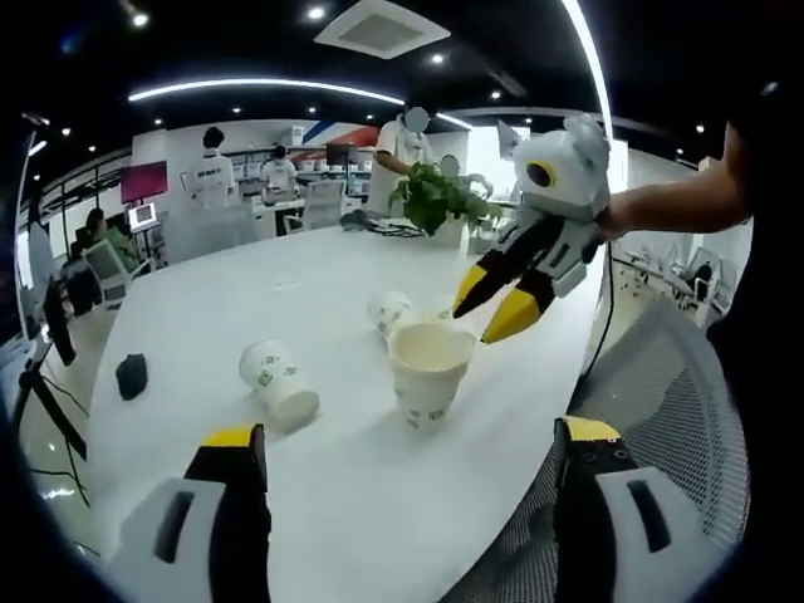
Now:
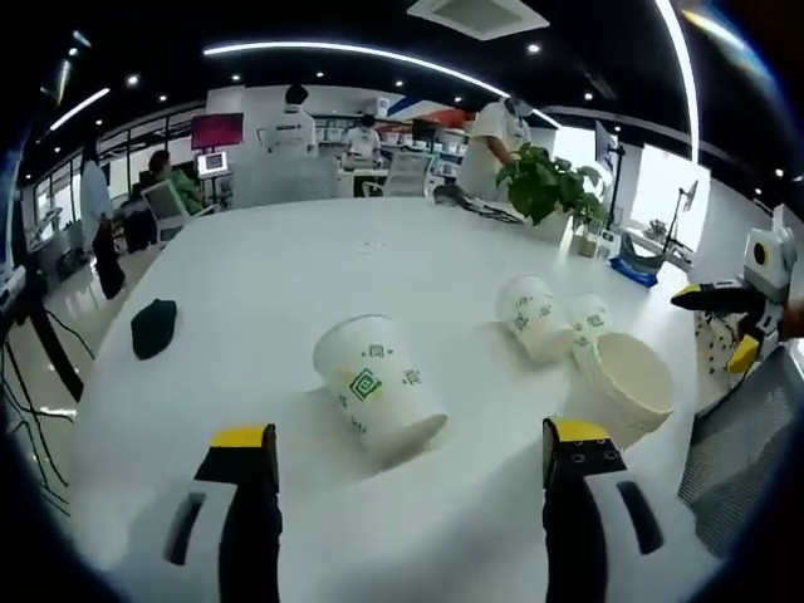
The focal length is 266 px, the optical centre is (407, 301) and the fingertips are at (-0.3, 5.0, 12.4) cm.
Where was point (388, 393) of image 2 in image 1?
[276, 381]
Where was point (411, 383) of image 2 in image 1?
[290, 374]
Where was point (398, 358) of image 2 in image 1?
[282, 361]
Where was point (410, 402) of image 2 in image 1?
[289, 385]
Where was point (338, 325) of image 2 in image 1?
[248, 348]
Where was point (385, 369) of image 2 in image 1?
[274, 369]
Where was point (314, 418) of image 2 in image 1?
[247, 411]
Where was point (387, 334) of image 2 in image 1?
[276, 349]
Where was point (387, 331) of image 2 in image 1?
[276, 346]
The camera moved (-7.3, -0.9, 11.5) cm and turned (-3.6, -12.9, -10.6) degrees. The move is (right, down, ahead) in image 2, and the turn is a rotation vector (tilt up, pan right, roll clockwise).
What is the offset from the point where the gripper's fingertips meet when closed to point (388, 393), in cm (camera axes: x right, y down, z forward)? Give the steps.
In image 1: (276, 381)
Lens distortion: too large to triangulate
Depth ≈ 14.4 cm
Right of the camera ≈ -1.1 cm
Down from the camera ≈ 5.2 cm
From the fingertips = (right, down, depth) − fingertips = (-1.1, 5.2, 14.4) − (-0.3, 5.0, 12.4) = (-0.8, 0.2, 2.0) cm
Between the fingers? no
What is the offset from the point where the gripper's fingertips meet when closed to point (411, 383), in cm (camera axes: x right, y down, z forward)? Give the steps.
In image 1: (290, 374)
Lens distortion: too large to triangulate
Depth ≈ 15.1 cm
Right of the camera = (x − centre x) × depth ÷ focal length = (411 − 407) × 15.1 ÷ 266 = 0.2 cm
Down from the camera = (y − centre y) × depth ÷ focal length = (383 − 301) × 15.1 ÷ 266 = 4.7 cm
From the fingertips = (right, down, depth) − fingertips = (0.2, 4.7, 15.1) − (-0.3, 5.0, 12.4) = (0.5, -0.3, 2.7) cm
Between the fingers? no
